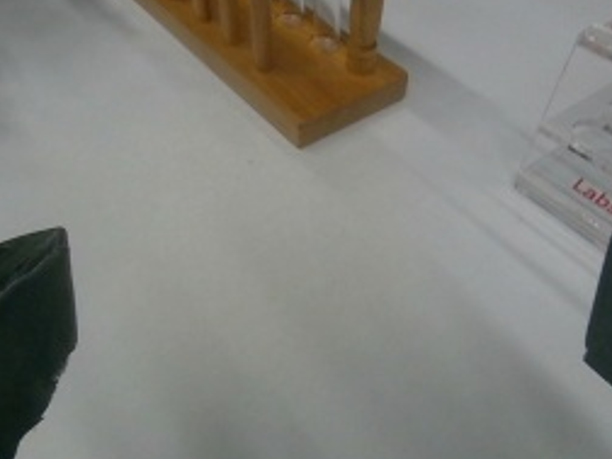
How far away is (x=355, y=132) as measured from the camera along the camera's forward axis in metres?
0.252

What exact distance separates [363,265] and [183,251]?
2.72 inches

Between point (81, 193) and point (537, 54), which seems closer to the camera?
point (81, 193)

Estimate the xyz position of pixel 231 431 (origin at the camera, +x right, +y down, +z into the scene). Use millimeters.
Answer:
(-23, 61, 160)

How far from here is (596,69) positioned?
7.14 inches

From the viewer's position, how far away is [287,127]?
0.241 meters

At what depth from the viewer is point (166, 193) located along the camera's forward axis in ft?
0.731

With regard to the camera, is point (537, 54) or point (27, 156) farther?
point (537, 54)

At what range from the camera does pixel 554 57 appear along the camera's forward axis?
298 millimetres

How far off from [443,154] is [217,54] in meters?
0.123

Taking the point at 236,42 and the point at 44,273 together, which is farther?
the point at 236,42

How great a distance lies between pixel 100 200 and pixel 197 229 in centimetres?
4.6

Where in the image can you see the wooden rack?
(273, 37)

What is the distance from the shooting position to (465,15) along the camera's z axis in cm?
32.6

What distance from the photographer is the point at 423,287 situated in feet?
0.645

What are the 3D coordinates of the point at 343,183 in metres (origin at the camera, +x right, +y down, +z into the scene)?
(0.016, -0.020, 0.230)

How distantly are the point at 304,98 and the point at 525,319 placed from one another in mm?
132

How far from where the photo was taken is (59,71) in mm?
279
